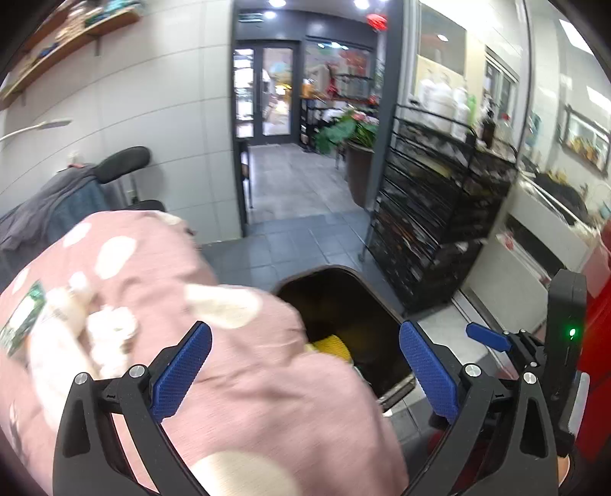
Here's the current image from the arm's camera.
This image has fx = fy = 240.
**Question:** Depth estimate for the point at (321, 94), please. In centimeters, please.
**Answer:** 344.5

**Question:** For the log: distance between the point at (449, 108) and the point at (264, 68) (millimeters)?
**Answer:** 3829

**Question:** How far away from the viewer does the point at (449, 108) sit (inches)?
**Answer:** 23.9

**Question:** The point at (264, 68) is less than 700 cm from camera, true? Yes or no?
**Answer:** yes

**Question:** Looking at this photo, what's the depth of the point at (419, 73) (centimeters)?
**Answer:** 96.6

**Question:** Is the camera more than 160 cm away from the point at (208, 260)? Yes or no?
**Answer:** no

